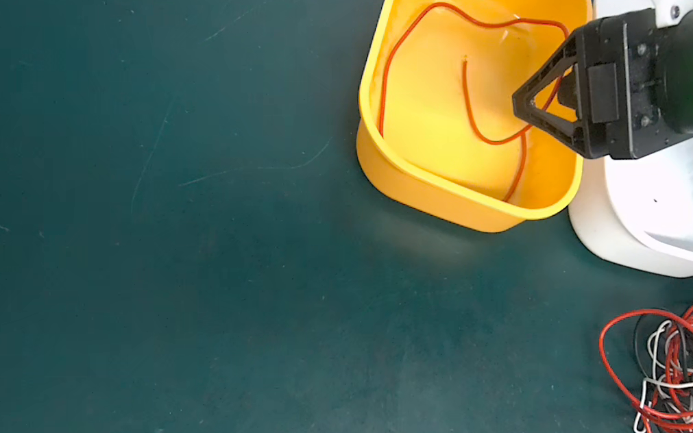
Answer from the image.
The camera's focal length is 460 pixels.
Distance, the yellow bin at (434, 200) to the table at (115, 278)?
=> 20.2 centimetres
What's the camera's distance to the table at (115, 278)?
=> 29.4 centimetres
Report the depth value at the yellow bin at (434, 200).
=> 31.0 centimetres
What depth does the camera see point (13, 378) at?
=> 26.7 centimetres
Depth estimate for point (145, 141), please.
=> 32.8 centimetres
